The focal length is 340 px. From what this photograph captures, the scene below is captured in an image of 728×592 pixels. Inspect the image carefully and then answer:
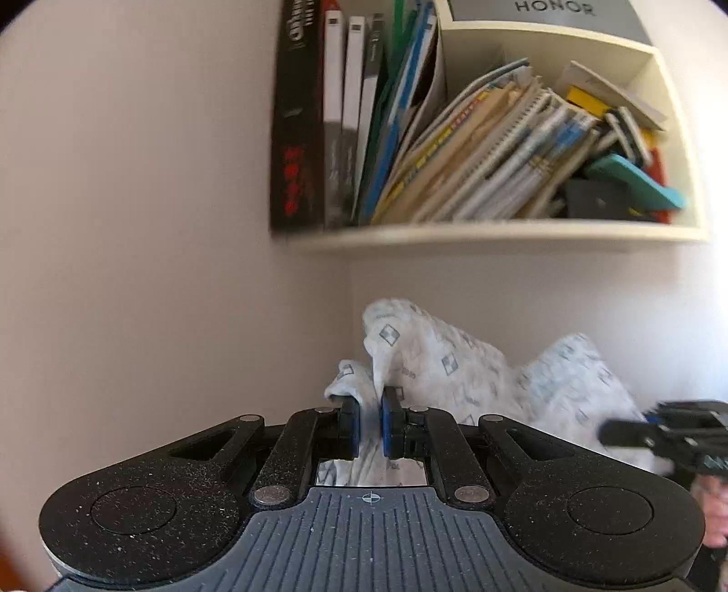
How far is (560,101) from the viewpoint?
338 mm

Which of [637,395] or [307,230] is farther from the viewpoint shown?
[637,395]

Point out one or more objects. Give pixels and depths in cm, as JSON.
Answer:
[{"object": "cream wall shelf", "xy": [501, 232], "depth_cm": 34.9}]

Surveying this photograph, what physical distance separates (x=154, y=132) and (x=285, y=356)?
0.287 metres

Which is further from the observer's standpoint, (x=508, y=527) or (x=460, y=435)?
(x=460, y=435)

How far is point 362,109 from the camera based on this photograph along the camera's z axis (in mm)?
387

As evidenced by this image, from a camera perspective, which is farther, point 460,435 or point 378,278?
point 378,278

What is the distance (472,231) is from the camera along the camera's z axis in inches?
13.97

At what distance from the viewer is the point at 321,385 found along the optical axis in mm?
493

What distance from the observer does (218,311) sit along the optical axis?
296 millimetres

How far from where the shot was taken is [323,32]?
345 mm

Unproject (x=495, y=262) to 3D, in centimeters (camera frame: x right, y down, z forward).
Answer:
(22.3, -8.6, 58.9)

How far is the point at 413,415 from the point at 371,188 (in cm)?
35.2

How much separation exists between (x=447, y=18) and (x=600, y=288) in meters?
0.525

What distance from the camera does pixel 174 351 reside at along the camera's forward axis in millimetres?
239

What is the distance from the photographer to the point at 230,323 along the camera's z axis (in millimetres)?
310

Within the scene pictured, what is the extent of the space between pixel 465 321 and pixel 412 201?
28.1 centimetres

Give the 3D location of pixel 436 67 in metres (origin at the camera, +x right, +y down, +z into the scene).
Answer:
(0.089, -0.329, 0.378)
